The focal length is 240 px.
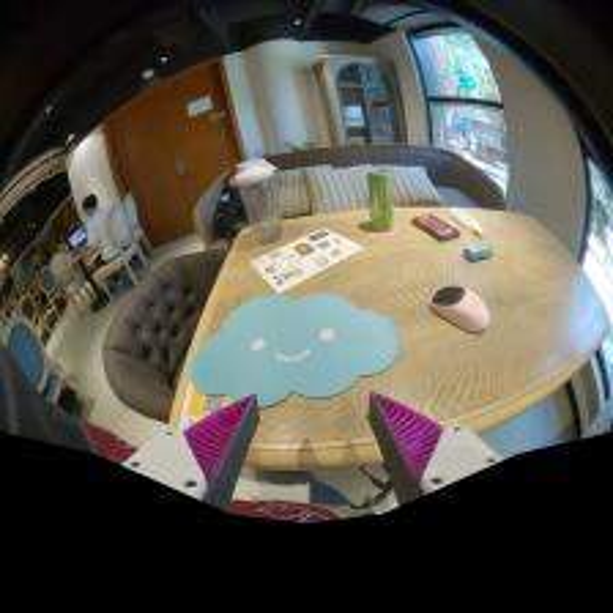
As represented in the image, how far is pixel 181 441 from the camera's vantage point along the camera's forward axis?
8.5cm

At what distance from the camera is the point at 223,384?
31.4 centimetres

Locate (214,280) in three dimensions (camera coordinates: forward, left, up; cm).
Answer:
(80.2, 32.6, 9.0)

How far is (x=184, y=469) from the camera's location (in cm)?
6.6

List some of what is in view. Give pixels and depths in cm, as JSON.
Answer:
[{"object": "round wooden table", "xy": [411, 343], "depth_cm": 31.3}, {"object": "white cylinder", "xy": [255, 192], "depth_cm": 50.2}, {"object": "green can", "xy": [381, 198], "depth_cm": 49.8}, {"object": "printed sheet", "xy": [305, 255], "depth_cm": 52.2}, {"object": "light blue cloud-shaped mat", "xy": [294, 348], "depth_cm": 34.1}, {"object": "pink mouse", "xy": [461, 307], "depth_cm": 30.4}]

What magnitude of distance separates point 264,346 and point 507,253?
23.73 inches

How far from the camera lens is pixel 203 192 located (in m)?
2.689

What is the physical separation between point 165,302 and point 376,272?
0.674m

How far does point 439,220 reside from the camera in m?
0.539

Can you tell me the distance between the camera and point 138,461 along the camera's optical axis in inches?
2.41

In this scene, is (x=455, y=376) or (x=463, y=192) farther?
(x=463, y=192)

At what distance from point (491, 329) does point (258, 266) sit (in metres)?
0.480

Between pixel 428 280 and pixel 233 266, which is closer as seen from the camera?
pixel 428 280

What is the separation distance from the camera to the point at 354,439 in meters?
0.234

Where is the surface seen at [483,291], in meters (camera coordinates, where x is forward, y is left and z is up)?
(0.353, -0.325, 0.027)

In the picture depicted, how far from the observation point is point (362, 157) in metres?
1.341

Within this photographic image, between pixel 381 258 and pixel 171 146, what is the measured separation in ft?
10.603

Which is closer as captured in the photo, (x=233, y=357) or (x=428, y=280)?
(x=233, y=357)
